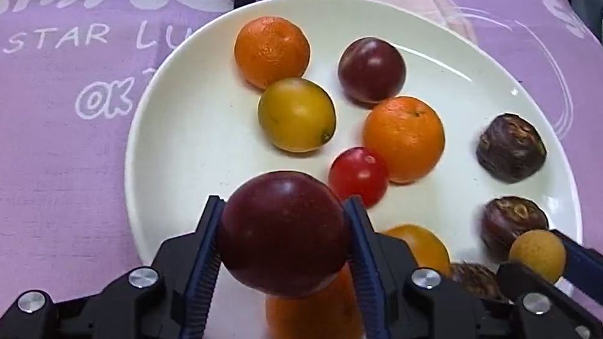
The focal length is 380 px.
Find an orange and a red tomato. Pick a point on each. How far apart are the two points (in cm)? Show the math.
Orange: at (403, 129), depth ≈ 18.1 cm
Red tomato: at (358, 171), depth ≈ 16.9 cm
Offset across the image ≈ 3.1 cm
Depth offset = 18.1 - 16.9 = 1.2 cm
Straight-line distance = √(offset across the image² + depth offset²) = √(3.1² + 1.2²) = 3.3 cm
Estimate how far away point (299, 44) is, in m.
0.212
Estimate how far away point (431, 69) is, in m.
0.254
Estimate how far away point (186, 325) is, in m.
0.069
